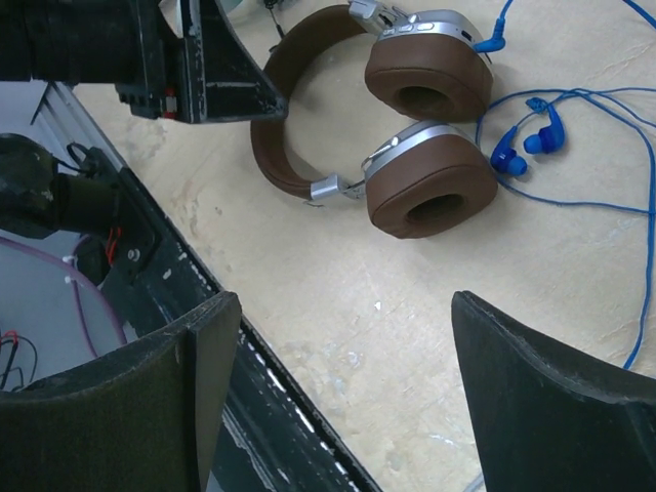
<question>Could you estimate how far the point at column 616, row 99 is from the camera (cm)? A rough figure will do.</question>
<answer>25</answer>
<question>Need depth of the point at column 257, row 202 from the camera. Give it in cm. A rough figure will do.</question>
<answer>41</answer>
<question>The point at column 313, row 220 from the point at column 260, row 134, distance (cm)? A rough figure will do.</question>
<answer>9</answer>
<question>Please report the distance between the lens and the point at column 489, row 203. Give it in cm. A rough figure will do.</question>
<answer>26</answer>
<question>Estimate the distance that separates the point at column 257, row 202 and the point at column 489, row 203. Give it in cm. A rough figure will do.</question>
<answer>22</answer>
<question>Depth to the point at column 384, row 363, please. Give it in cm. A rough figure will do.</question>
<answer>32</answer>
